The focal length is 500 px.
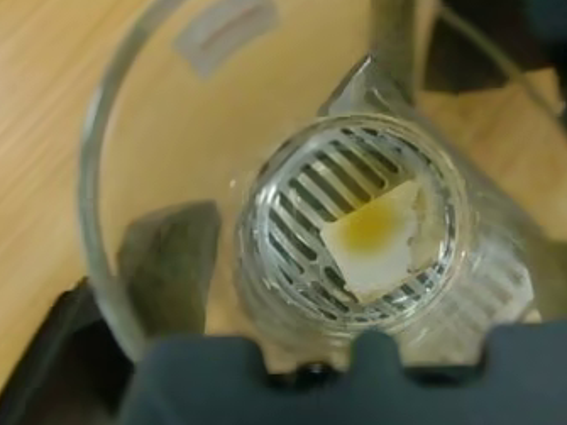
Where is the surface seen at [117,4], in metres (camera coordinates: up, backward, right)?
(0.073, -0.190, -0.057)

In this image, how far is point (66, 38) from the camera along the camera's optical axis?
19.1cm

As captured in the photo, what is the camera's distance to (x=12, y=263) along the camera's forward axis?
186 mm

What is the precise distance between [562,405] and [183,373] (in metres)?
0.039

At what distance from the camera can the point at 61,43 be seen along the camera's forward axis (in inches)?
7.51

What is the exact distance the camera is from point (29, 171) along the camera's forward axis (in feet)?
0.616

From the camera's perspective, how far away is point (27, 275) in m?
0.185

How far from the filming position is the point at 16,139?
190 millimetres

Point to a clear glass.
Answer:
(351,154)

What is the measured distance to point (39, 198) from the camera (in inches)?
7.34

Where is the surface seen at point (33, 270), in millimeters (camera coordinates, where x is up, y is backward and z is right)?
(-20, -185, -84)

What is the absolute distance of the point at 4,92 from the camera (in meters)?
0.192
